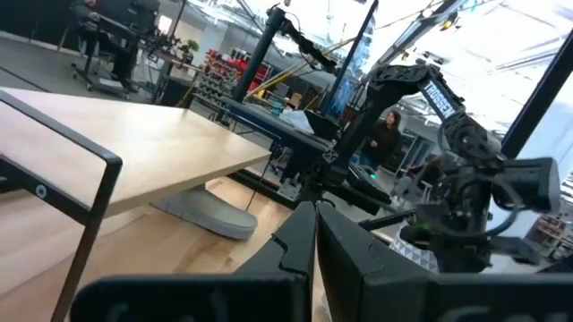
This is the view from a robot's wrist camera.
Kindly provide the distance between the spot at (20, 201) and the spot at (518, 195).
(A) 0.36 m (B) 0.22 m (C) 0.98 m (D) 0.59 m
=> D
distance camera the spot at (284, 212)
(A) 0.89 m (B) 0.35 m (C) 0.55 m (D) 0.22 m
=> C
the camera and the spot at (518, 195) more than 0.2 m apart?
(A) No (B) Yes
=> B
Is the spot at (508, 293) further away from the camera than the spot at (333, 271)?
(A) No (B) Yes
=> A
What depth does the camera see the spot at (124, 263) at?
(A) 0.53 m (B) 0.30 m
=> B
